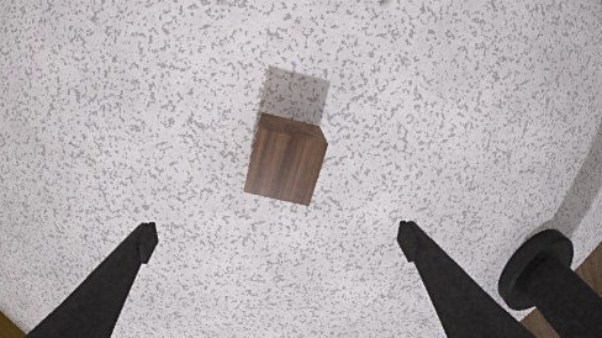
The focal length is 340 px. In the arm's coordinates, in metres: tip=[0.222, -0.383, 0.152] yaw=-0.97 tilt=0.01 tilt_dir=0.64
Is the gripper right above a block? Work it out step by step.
Block: pixel (285, 159)
Going straight down, the gripper lands at: (277, 160)
Error right in the image ≈ 0.004 m
Error up in the image ≈ 0.001 m
Image right, in the arm's axes = (cos(yaw), sin(yaw)) = (cos(-0.97), sin(-0.97)) = (0.565, -0.825)
Image up, in the arm's axes = (-sin(yaw), cos(yaw)) = (0.825, 0.565)
Move = error right × image right + error up × image up = 0.004 × (0.565, -0.825) + 0.001 × (0.825, 0.565) = (0.003, -0.003) m
Target = tip + move = (0.222, -0.383) + (0.003, -0.003) = (0.225, -0.386) m
Length of the move = √(0.003² + (-0.003)²) = 0.004 m
Lined up (within 0.02 m)? 0.004 < 0.02, so yes
